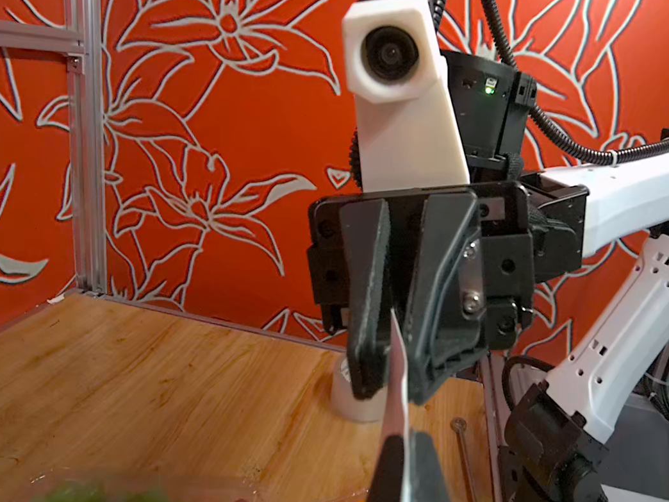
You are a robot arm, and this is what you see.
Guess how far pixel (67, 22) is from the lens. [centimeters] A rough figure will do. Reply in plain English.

74 centimeters or so.

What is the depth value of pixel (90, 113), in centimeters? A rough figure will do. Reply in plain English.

Depth: 80 centimeters.

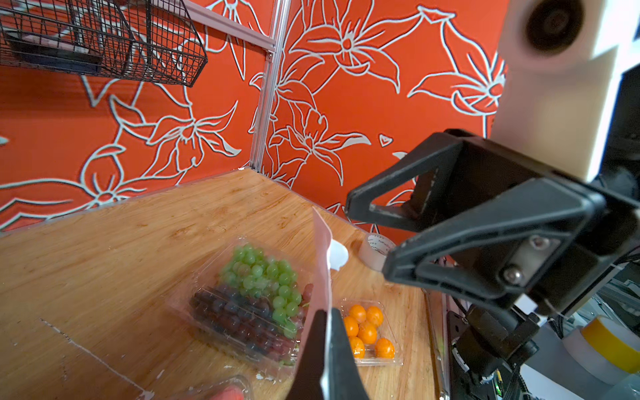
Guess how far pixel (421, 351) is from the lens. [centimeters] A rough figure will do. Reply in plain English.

41 centimeters or so.

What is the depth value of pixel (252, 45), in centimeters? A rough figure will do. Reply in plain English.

Depth: 68 centimeters.

